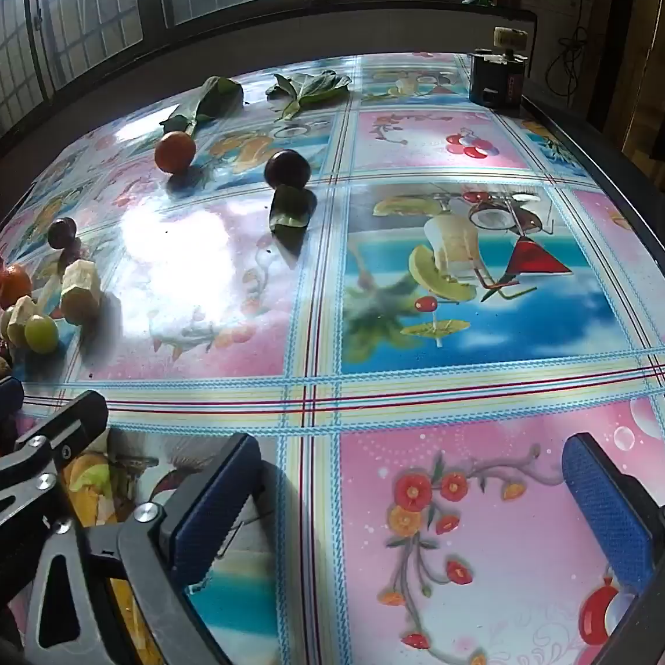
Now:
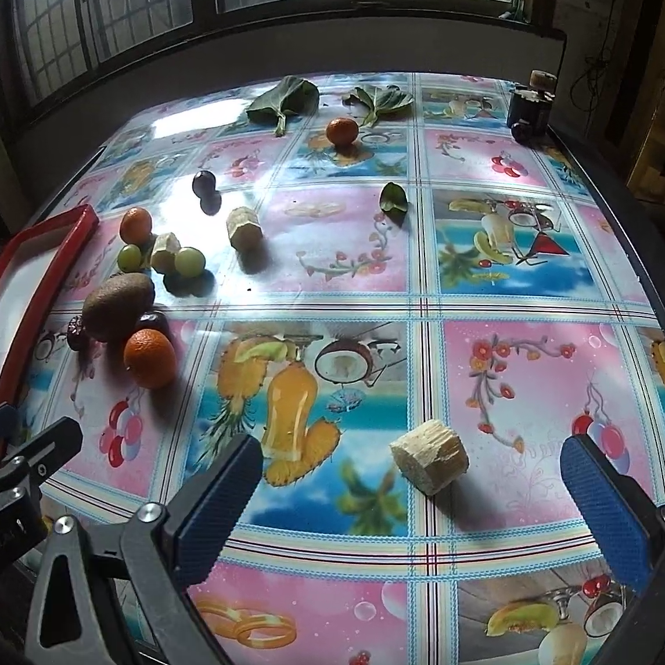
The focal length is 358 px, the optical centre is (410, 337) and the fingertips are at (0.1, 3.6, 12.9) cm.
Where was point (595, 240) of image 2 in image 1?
[608, 242]
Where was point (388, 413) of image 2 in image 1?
[247, 608]
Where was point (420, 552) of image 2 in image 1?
out of view
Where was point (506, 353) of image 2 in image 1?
[460, 492]
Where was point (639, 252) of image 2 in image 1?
out of view
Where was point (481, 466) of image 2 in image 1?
out of view
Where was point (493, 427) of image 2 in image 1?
[429, 638]
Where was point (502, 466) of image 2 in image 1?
out of view
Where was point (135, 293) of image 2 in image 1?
out of view
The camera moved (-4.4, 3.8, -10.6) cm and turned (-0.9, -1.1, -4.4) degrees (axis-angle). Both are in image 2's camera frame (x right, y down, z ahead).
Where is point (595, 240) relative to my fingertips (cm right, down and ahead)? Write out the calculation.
Same point in image 1: (608, 242)
Lens distortion: too large to triangulate
Estimated depth ≈ 28.1 cm
Right of the camera ≈ 16.6 cm
Down from the camera ≈ -8.7 cm
Offset = (right, down, depth) - fingertips = (16.6, -8.7, 28.1) - (0.1, 3.6, 12.9) = (16.5, -12.3, 15.2) cm
Would the fingertips close on that exact spot? no
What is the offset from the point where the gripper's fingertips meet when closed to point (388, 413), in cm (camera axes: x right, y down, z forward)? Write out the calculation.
Same point in image 1: (247, 608)
Lens distortion: too large to triangulate
Estimated depth ≈ 18.7 cm
Right of the camera = (x - centre x) * depth / focal length = (388 - 410) * 18.7 / 358 = -1.1 cm
Down from the camera = (y - centre y) * depth / focal length = (413 - 337) * 18.7 / 358 = 4.0 cm
Offset = (right, down, depth) - fingertips = (-1.1, 4.0, 18.7) - (0.1, 3.6, 12.9) = (-1.2, 0.4, 5.8) cm
Would the fingertips close on that exact spot? no
